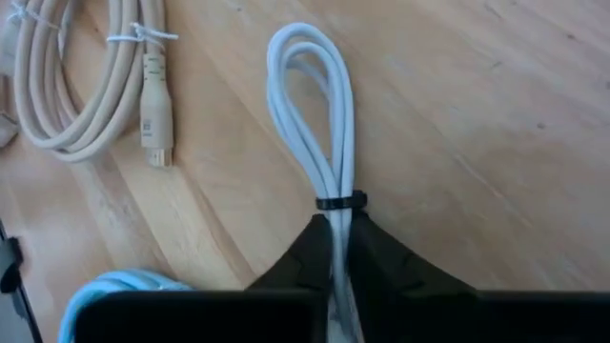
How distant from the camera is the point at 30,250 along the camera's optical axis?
0.226 meters

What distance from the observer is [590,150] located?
0.069 meters

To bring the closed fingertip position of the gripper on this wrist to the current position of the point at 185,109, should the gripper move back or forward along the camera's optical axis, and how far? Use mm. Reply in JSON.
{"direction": "forward", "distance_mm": 24}

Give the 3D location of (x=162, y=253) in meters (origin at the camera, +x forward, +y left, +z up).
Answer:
(0.148, 0.070, -0.039)

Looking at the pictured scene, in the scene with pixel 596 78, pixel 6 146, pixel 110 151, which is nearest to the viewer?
pixel 596 78

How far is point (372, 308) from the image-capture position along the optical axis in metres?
0.074

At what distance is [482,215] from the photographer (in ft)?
0.265

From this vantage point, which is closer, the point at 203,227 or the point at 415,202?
the point at 415,202

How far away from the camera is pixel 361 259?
0.081m

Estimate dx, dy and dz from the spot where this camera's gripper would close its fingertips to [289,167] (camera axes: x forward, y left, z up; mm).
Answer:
(0, 17, 21)

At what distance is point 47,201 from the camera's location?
206mm

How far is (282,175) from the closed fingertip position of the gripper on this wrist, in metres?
0.026

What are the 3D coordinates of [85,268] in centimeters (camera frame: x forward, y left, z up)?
(18.8, 13.7, -5.8)

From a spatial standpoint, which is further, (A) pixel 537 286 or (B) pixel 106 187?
(B) pixel 106 187

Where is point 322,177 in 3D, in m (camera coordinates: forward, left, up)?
(0.095, -0.005, -0.001)

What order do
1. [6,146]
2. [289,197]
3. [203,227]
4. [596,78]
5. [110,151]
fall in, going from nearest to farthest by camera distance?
[596,78]
[289,197]
[203,227]
[110,151]
[6,146]

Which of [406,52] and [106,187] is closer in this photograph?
[406,52]

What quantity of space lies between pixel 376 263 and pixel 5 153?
30.1cm

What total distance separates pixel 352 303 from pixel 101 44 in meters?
0.186

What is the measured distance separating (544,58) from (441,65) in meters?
0.023

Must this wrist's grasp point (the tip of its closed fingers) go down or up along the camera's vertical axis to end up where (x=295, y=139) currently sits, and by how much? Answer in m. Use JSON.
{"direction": "up", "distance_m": 0.029}

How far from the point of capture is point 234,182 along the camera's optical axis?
0.122 meters

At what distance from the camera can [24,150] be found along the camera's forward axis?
21.9 cm

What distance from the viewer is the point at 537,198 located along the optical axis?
7.5 cm

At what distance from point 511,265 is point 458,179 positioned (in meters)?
0.025

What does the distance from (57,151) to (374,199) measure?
17.6 cm

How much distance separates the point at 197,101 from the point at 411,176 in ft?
0.300
